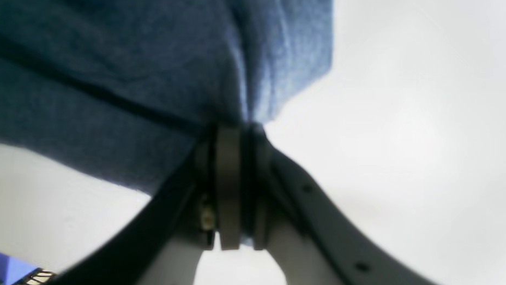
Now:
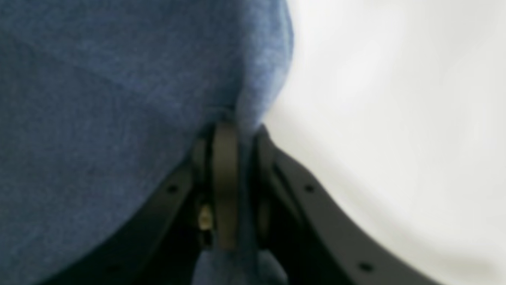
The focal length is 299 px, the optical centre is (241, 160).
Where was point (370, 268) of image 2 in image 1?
on the gripper
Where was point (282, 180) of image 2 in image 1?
on the gripper
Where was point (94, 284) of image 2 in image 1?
on the gripper
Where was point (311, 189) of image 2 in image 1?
on the gripper
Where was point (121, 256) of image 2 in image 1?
on the gripper
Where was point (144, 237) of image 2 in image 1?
on the gripper
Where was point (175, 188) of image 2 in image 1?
on the gripper
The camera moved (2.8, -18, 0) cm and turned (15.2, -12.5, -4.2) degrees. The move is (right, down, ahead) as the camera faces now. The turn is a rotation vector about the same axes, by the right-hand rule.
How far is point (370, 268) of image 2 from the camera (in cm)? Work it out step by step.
Match in image 1: it moves with the camera, so can't triangulate
Estimated depth ~ 5.7 cm
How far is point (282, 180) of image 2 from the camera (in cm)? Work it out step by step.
Match in image 1: it moves with the camera, so can't triangulate
Estimated depth ~ 8.8 cm
